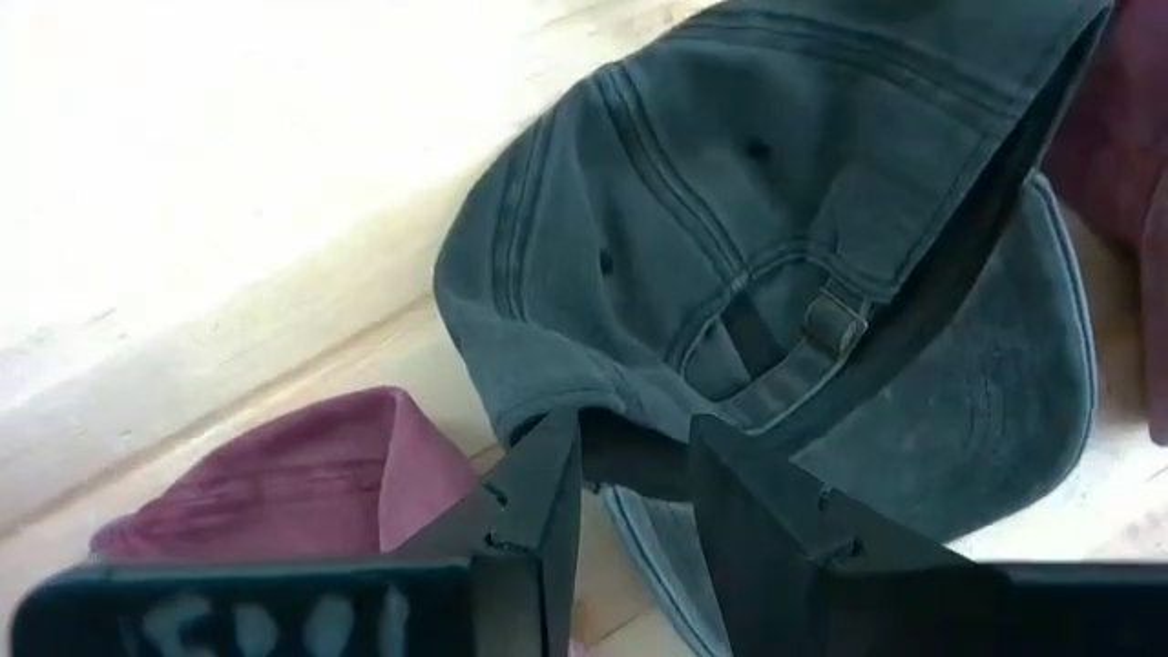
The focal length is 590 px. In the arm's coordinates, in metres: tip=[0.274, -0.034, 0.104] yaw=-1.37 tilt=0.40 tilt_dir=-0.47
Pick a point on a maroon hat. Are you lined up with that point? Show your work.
Maroon hat: pixel (1105, 163)
Where the gripper would land: (601, 411)
Offset right in the picture ≈ 0.199 m
Offset up in the picture ≈ 0.076 m
Picture right, in the arm's axes = (cos(yaw), sin(yaw)) = (cos(-1.37), sin(-1.37)) = (0.199, -0.980)
Picture up, in the arm's axes = (-sin(yaw), cos(yaw)) = (0.980, 0.199)
Move = offset right × picture right + offset up × picture up = 0.199 × (0.199, -0.980) + 0.076 × (0.980, 0.199) = (0.114, -0.180) m
New position = tip + move = (0.274, -0.034) + (0.114, -0.180) = (0.388, -0.214) m
Length of the move = √(0.114² + (-0.180)²) = 0.213 m
Lined up (within 0.02 m)? 0.213 ≥ 0.02, so no
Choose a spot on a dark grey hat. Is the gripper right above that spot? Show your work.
Dark grey hat: pixel (760, 227)
Where the gripper would land: (601, 411)
Offset right in the picture ≈ 0.073 m
Offset up in the picture ≈ 0.052 m
Picture right, in the arm's axes = (cos(yaw), sin(yaw)) = (cos(-1.37), sin(-1.37)) = (0.199, -0.980)
Picture up, in the arm's axes = (-sin(yaw), cos(yaw)) = (0.980, 0.199)
Move = offset right × picture right + offset up × picture up = 0.073 × (0.199, -0.980) + 0.052 × (0.980, 0.199) = (0.065, -0.061) m
New position = tip + move = (0.274, -0.034) + (0.065, -0.061) = (0.339, -0.095) m
Length of the move = √(0.065² + (-0.061)²) = 0.089 m
Lined up (within 0.02 m)? 0.089 ≥ 0.02, so no
